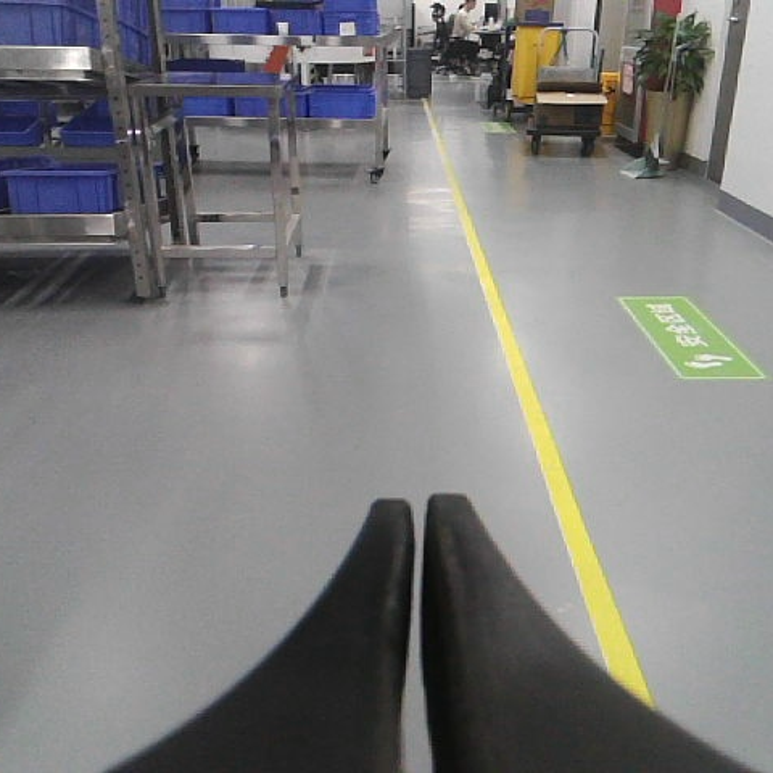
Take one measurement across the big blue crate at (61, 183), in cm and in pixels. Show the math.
Physical size ~ 16.5 cm
Edges: (61, 165), (61, 213)
Apparent size = 213 - 165 = 48 px
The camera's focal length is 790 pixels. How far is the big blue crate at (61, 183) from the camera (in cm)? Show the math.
Depth = focal length * physical size / apparent size = 790 * 16.5 / 48 = 271.6 cm
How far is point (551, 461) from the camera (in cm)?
194.7
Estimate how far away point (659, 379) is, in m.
2.403
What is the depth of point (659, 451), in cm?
199.6
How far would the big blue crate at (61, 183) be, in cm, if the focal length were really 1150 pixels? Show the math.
Depth = focal length * physical size / apparent size = 1150 * 16.5 / 48 = 395.3 cm
